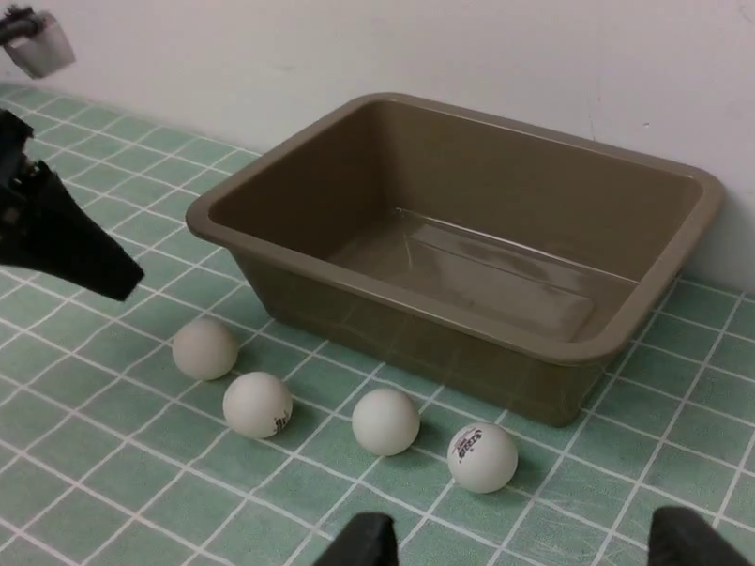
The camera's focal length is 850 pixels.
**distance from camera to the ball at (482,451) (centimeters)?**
47.7

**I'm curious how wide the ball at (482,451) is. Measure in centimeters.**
3.9

